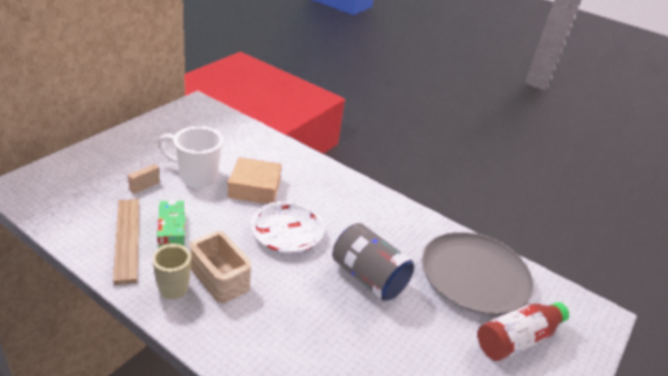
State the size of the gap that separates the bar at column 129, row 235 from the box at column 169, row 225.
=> 29 mm
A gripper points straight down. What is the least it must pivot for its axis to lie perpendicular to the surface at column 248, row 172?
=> 0°
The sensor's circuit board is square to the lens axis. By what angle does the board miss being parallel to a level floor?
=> 53°
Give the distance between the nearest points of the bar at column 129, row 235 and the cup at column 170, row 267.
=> 30 mm
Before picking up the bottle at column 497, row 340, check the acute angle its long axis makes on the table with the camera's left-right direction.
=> 30°
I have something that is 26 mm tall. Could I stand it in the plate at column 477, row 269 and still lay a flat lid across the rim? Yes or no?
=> No
